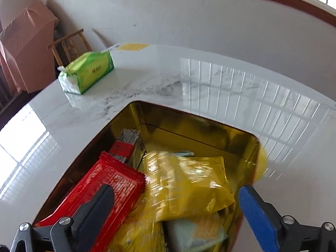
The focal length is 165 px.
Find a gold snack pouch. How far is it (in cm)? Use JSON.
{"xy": [187, 186], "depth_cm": 14.0}
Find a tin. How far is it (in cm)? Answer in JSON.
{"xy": [195, 124], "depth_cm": 19.9}
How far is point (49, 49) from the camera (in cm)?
127.1
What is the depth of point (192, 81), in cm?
33.6
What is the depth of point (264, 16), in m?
0.610
